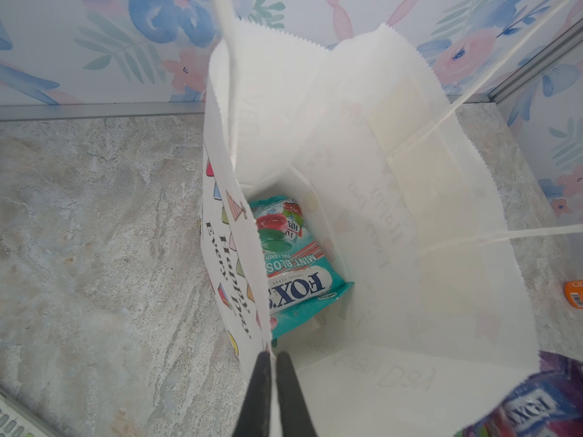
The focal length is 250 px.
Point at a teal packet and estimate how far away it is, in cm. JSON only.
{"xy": [305, 284], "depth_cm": 26.2}
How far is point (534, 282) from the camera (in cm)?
49.5
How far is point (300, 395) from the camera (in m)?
0.072
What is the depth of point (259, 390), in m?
0.074
